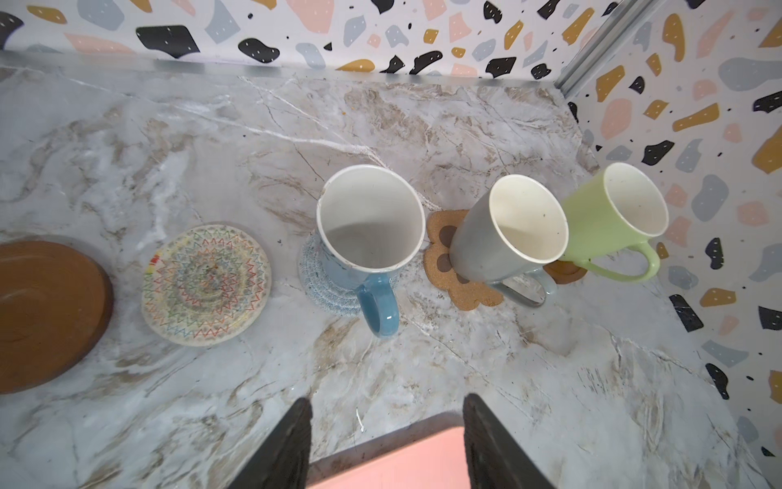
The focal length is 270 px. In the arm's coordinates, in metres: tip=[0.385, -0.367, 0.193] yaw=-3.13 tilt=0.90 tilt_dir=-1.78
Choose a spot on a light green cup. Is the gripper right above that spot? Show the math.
Light green cup: pixel (615, 209)
Spot straight below the gripper: (331, 397)
Error right in the picture ≈ 0.254 m
Error up in the picture ≈ 0.157 m
Picture right, in the arm's axes = (cos(yaw), sin(yaw)) = (cos(-3.13), sin(-3.13)) = (-1.000, -0.012)
Picture up, in the arm's axes = (-sin(yaw), cos(yaw)) = (0.012, -1.000)
Move = error right × picture right + error up × picture up = 0.254 × (-1.000, -0.012) + 0.157 × (0.012, -1.000) = (-0.252, -0.160) m
Goal = tip + move = (0.385, -0.367) + (-0.252, -0.160) = (0.133, -0.527) m
Length of the move = √((-0.252)² + (-0.160)²) = 0.299 m
Lined up (within 0.02 m)? 0.299 ≥ 0.02, so no
